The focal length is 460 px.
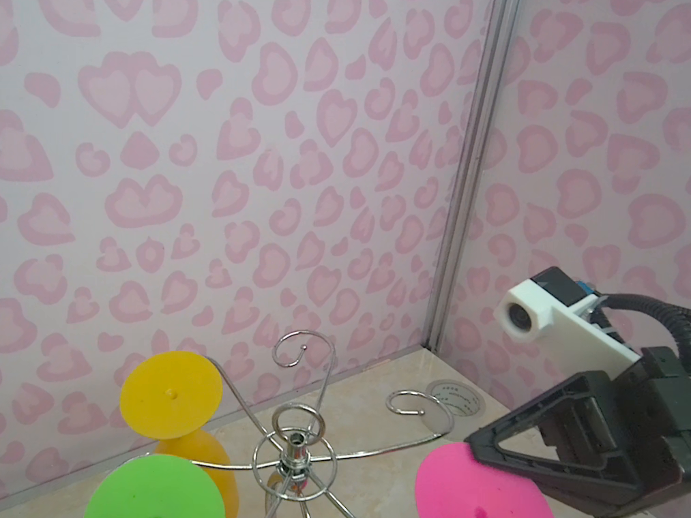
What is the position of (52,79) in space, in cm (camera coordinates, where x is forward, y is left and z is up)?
(47.5, 32.6, 18.7)

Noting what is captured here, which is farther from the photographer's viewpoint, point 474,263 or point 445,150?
point 474,263

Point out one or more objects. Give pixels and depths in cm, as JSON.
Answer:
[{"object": "tape roll", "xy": [451, 398], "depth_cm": 85.6}]

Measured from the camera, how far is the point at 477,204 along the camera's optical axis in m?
0.949

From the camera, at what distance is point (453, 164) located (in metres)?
0.918

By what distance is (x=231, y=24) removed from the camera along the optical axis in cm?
58.6

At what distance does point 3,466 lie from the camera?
21.87 inches

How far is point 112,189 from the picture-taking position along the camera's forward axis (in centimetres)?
54.7

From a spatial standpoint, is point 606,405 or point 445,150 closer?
point 606,405

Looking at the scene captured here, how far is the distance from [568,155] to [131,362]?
746 mm

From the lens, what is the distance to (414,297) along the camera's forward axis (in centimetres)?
99.3

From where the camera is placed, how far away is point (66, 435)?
1.976 ft

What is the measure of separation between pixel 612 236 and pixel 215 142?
0.609 meters

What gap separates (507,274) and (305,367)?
1.351ft

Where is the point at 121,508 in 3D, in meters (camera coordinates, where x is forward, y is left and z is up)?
(0.224, 0.123, -0.128)

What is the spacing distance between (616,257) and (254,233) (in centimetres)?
55.2

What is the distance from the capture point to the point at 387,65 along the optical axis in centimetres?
75.3

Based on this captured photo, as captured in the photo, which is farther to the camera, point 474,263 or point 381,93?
point 474,263
